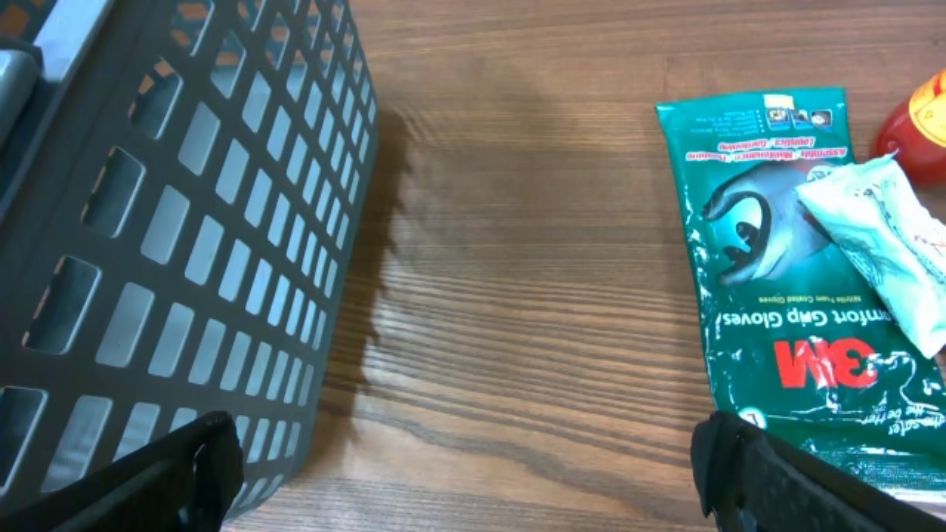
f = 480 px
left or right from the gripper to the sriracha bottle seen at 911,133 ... right
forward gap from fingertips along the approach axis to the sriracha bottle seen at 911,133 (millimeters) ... 260
